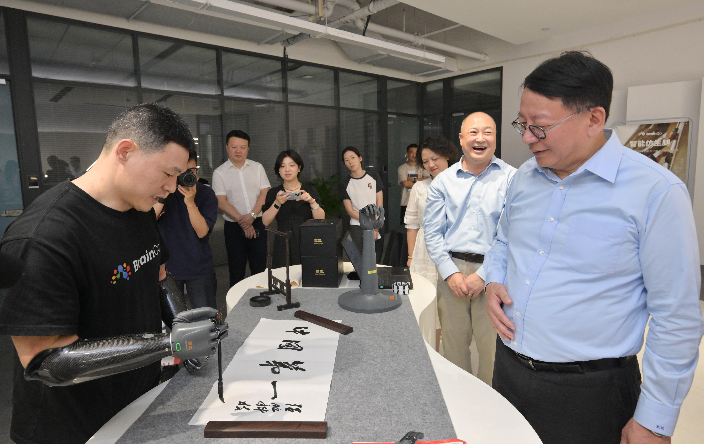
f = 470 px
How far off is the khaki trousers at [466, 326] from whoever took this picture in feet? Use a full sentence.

The scene depth at the khaki trousers at [466, 326] is 7.5 feet.

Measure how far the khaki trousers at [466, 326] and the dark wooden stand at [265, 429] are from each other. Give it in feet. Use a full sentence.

The real-world distance between the khaki trousers at [466, 326] and the dark wooden stand at [265, 429] is approximately 4.4 feet.

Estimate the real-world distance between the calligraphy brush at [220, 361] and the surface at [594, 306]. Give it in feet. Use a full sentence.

The distance of the calligraphy brush at [220, 361] from the surface at [594, 306] is about 3.5 feet.

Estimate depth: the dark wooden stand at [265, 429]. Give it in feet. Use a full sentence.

Relative to the camera, the dark wooden stand at [265, 429] sits at a depth of 4.0 feet.

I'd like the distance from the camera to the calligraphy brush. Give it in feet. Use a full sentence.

The distance from the camera to the calligraphy brush is 4.3 feet.

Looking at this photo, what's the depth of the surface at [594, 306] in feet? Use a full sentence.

From the lens, the surface at [594, 306] is about 4.4 feet away.

